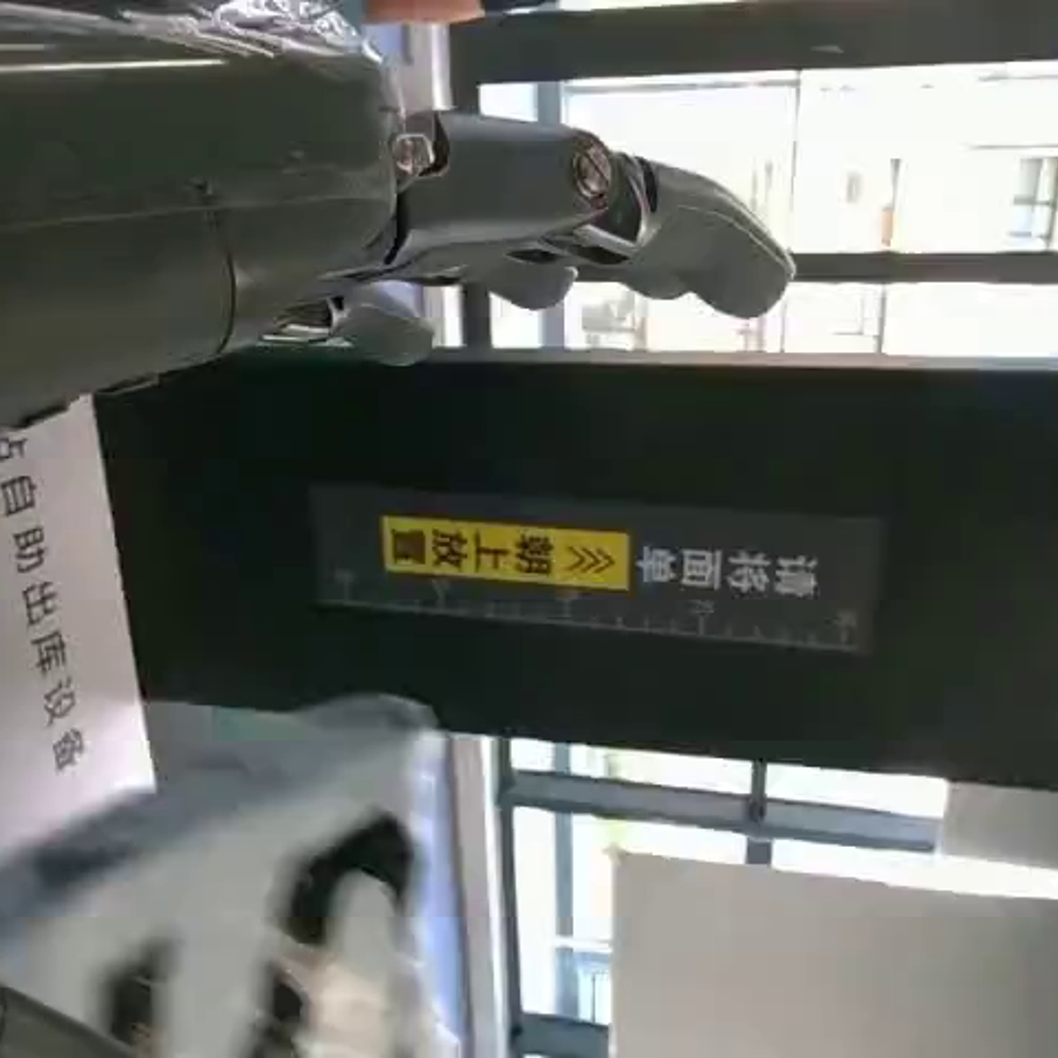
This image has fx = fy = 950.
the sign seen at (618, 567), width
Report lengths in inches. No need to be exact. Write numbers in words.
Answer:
two inches
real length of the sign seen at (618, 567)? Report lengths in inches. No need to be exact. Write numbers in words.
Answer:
eight inches
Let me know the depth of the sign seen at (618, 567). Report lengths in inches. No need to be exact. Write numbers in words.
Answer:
thirteen inches
